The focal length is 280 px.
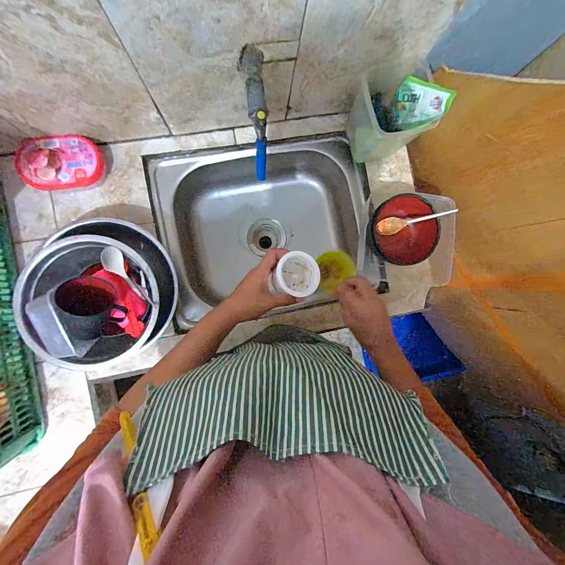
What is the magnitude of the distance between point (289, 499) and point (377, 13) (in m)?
0.589

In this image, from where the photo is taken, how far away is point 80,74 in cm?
40.7

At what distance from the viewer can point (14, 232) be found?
57.2cm

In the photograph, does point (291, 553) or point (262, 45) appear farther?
point (262, 45)

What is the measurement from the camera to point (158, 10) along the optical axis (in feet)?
1.113

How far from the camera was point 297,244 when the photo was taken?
79.0cm

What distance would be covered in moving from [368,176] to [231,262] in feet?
1.423

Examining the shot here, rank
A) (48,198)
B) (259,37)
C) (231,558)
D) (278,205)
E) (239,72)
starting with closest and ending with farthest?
1. (231,558)
2. (259,37)
3. (239,72)
4. (48,198)
5. (278,205)

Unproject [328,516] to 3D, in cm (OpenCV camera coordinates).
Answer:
(2.7, 13.9, 16.3)

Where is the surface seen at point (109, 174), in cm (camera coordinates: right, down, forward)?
(-37.3, -23.3, 59.1)

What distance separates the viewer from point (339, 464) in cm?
17.9

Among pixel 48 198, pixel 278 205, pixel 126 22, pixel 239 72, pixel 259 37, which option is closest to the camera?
pixel 126 22

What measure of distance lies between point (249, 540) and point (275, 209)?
0.727m

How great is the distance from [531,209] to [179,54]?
667mm

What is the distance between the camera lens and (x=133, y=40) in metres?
0.371

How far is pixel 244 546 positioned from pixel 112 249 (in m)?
0.473

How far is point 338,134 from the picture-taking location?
0.646m

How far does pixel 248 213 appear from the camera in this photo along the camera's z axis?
0.790 metres

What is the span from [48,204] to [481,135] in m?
0.873

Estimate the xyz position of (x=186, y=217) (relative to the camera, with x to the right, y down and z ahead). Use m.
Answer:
(-0.230, -0.155, 0.661)

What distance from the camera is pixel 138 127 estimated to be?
1.840 ft

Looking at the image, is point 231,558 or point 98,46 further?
point 98,46

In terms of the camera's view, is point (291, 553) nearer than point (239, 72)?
Yes
